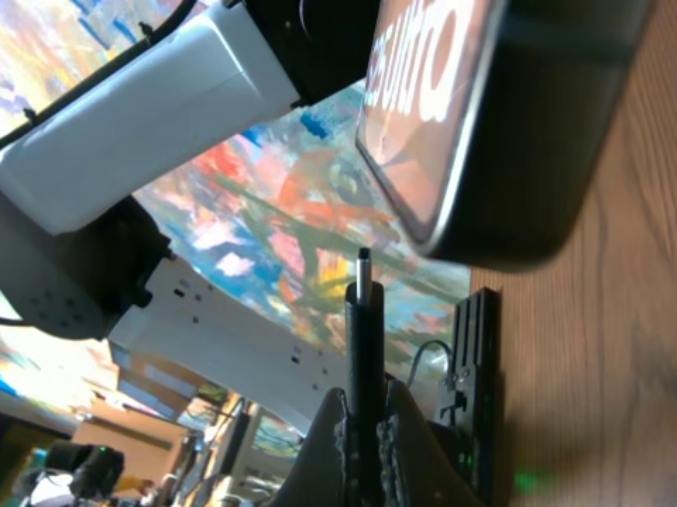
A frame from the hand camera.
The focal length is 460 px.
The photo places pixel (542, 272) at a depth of 49 cm.
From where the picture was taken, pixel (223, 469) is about 146 cm away.
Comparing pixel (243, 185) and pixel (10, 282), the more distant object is pixel (243, 185).
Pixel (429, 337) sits 141 cm from the camera.
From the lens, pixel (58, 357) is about 281 cm away.
